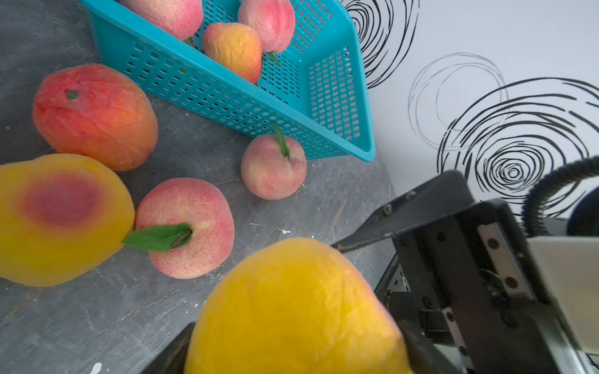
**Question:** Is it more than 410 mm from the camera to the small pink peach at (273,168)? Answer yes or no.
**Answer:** No

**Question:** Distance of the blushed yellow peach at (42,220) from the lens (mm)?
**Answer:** That's 124 mm.

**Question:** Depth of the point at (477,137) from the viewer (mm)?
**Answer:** Roughly 566 mm from the viewpoint.

